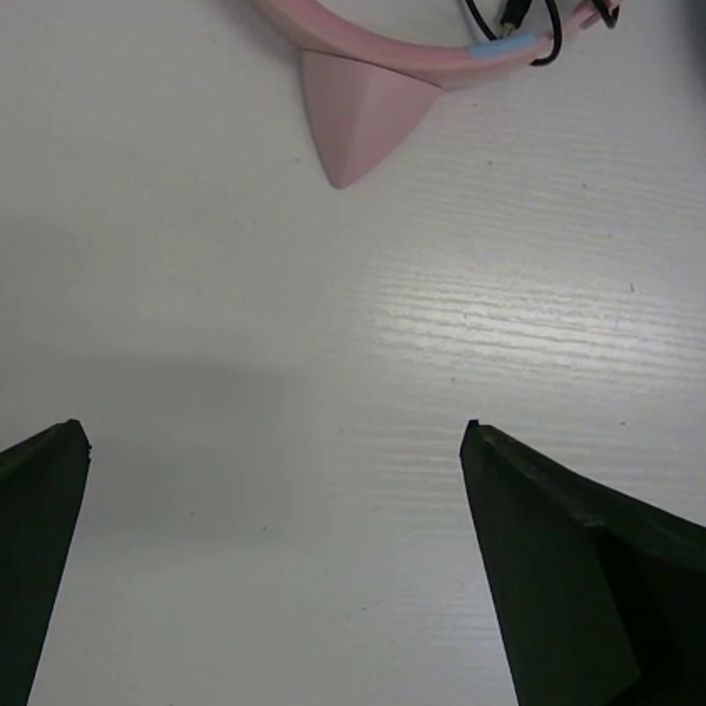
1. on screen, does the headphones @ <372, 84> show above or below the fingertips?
above
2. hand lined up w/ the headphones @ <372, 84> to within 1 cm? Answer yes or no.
no
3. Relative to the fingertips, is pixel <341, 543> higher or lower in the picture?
lower
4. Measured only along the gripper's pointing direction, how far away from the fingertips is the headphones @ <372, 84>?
13.8 cm
